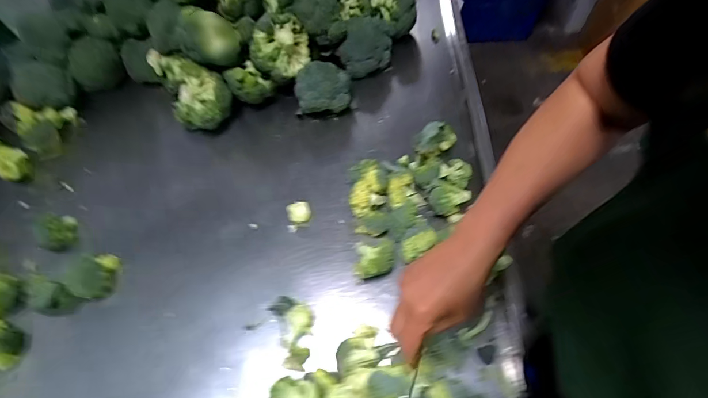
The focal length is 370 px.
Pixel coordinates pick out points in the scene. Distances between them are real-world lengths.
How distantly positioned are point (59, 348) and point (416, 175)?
636 mm

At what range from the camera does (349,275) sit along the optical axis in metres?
0.622

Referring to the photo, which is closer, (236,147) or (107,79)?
(236,147)

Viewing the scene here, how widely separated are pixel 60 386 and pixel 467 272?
0.611m

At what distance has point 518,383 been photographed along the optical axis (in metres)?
0.520

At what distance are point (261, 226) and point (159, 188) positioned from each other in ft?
0.694

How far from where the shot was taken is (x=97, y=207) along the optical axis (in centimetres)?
70.2

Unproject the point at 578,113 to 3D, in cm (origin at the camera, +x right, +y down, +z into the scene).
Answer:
(22.5, -8.6, 37.5)

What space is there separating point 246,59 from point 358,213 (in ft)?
1.313

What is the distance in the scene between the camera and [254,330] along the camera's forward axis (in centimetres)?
58.3

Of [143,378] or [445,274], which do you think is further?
[143,378]

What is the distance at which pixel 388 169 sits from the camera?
0.668 meters

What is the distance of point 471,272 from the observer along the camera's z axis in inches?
14.20

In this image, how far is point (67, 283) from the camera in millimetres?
588

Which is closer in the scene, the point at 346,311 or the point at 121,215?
the point at 346,311

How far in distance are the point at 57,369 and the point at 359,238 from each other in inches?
19.69

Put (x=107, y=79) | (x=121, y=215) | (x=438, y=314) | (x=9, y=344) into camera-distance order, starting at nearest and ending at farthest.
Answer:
1. (x=438, y=314)
2. (x=9, y=344)
3. (x=121, y=215)
4. (x=107, y=79)

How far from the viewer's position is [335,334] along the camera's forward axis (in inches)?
23.39

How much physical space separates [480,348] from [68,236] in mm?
715

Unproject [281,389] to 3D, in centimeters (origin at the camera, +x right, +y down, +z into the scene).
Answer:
(-9.5, 24.9, 49.0)

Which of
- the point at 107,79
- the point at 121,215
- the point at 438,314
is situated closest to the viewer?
the point at 438,314

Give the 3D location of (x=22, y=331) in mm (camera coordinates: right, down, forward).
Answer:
(-511, 205, 578)

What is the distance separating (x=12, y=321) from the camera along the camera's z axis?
584 mm
